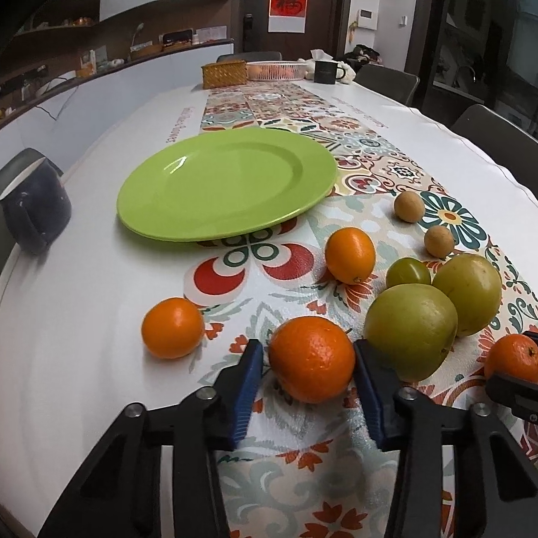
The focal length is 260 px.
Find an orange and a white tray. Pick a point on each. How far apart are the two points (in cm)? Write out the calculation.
Orange: at (312, 359), depth ≈ 9.5 cm
White tray: at (275, 69), depth ≈ 68.1 cm
Offset across the image ≈ 80.8 cm
Depth offset = 68.1 - 9.5 = 58.6 cm
Distance = sqrt(offset across the image^2 + depth offset^2) = sqrt(80.8^2 + 58.6^2) = 99.8 cm
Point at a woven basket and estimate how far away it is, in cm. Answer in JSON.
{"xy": [223, 76], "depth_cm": 63.3}
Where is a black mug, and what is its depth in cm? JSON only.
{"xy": [325, 70], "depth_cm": 69.2}
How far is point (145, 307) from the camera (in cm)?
14.2
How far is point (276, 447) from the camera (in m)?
0.102
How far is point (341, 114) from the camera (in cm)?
43.2
